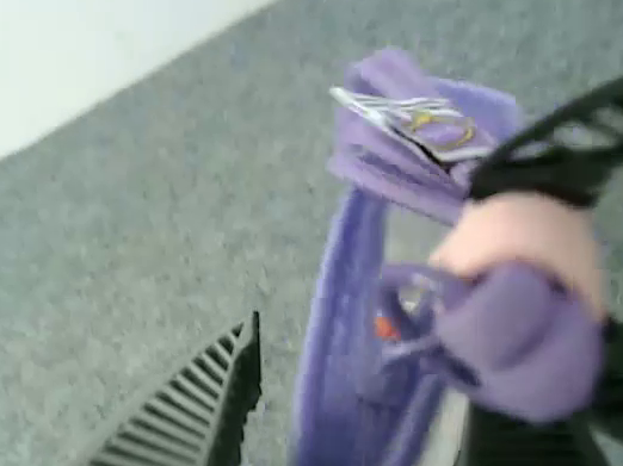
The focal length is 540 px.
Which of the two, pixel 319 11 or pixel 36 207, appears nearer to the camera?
pixel 36 207

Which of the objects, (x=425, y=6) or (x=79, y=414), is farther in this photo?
(x=425, y=6)

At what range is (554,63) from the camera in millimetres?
402

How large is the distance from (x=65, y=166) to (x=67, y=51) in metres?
0.09

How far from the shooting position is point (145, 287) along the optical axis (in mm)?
380

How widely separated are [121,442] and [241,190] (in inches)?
12.91

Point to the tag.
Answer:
[425, 122]

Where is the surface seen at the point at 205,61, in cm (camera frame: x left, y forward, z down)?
(9.5, 48.9, -15.5)

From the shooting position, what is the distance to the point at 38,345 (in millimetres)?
376

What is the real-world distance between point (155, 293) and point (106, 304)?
0.121 feet

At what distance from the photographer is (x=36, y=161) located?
47.1 centimetres

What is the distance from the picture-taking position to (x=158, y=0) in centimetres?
46.1

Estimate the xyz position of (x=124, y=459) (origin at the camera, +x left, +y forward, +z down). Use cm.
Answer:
(2.9, 8.2, 3.5)

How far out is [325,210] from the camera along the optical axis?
1.247ft

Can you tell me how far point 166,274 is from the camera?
38.2 cm

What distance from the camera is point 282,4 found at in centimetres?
50.6

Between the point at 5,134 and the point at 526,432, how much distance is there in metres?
0.50

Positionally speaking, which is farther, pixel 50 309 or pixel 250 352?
pixel 50 309
